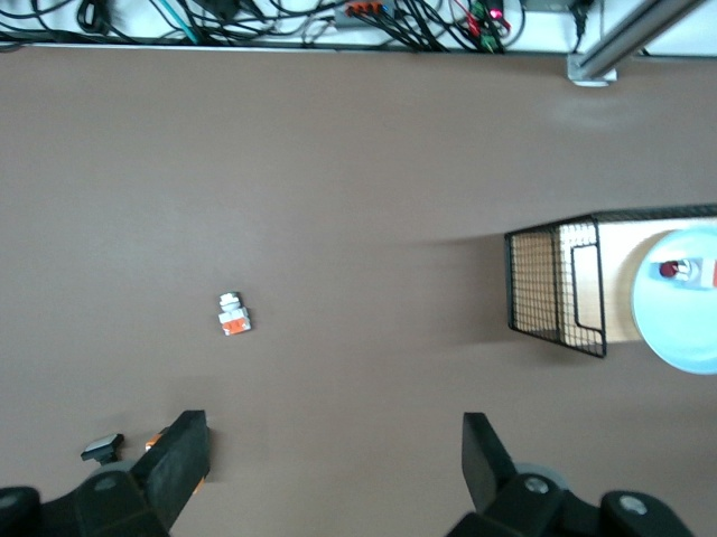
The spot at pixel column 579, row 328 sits 50.3 centimetres from the camera.
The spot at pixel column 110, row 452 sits 65.3 centimetres from the camera.
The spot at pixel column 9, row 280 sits 67.0 centimetres from the camera.
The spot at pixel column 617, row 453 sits 71.3 centimetres from the camera.
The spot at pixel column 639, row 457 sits 71.5 centimetres from the camera.
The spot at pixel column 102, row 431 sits 67.9 centimetres from the camera.
